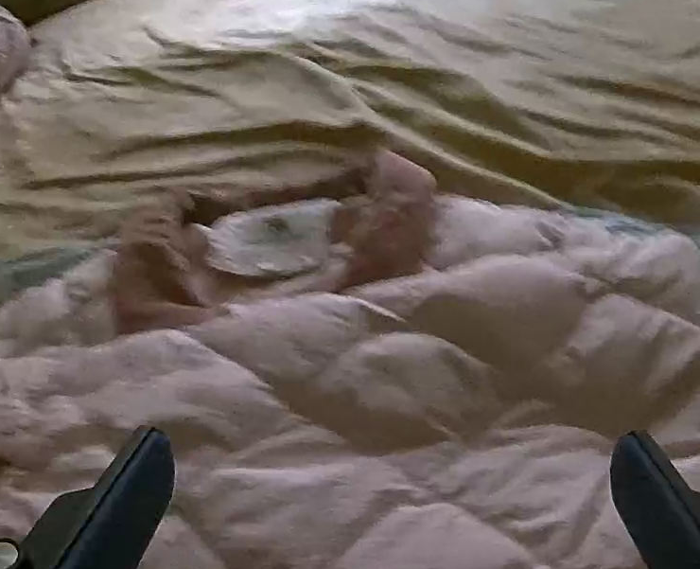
- How far does pixel (225, 27) lie from the point of view of this shot? [inches] Number only.
= 35.1
- the depth at the bed at pixel (492, 55)? [inches] Number only.
= 23.8
- Between pixel (37, 376) and pixel (309, 438), which is nearer the lens?
= pixel (309, 438)
- How far is pixel (3, 115) from me, looking through this camera? [inches] Number only.
= 35.7
- Of pixel (315, 168) and pixel (688, 297), which lies nearer to the camera?
= pixel (688, 297)
